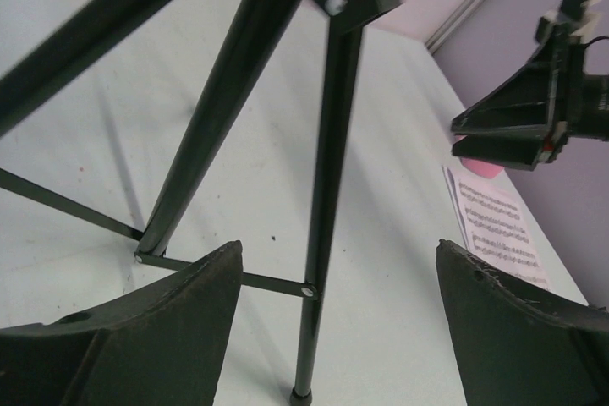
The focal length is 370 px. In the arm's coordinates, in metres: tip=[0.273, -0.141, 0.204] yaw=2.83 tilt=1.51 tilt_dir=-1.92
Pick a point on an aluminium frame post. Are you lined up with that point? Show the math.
Aluminium frame post: at (262, 17)
Spot straight below the gripper: (201, 353)
Offset right in the image: about -0.058 m (as if seen from straight overhead; perspective puts the point's pixel right of the landing spot)
Offset up in the image: about 0.063 m
Image right, in the arm's axes = (cos(yaw), sin(yaw)) = (cos(2.83), sin(2.83)) = (-0.952, 0.307)
Image up, in the arm's axes = (-sin(yaw), cos(yaw)) = (-0.307, -0.952)
Move = offset right * image right + offset up * image up = -0.058 * (-0.952, 0.307) + 0.063 * (-0.307, -0.952) = (0.036, -0.078) m
Target = tip + move = (0.273, -0.141) + (0.036, -0.078) = (0.309, -0.219) m
Distance to move = sqrt(0.036^2 + (-0.078)^2) = 0.086 m
Lined up (within 0.02 m)? 0.086 >= 0.02, so no
